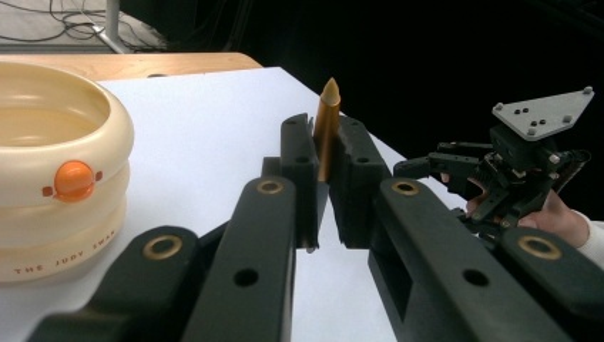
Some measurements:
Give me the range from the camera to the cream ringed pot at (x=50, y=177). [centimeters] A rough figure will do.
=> I'd say 14 cm.
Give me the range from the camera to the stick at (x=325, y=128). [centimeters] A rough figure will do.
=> I'd say 10 cm.
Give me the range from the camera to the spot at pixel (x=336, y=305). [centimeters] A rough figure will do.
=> I'd say 26 cm.
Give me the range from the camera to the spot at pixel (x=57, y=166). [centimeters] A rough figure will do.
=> I'd say 14 cm.
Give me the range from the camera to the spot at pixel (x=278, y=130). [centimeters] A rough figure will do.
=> I'd say 44 cm.
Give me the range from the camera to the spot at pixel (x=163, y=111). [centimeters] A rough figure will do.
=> I'd say 36 cm.
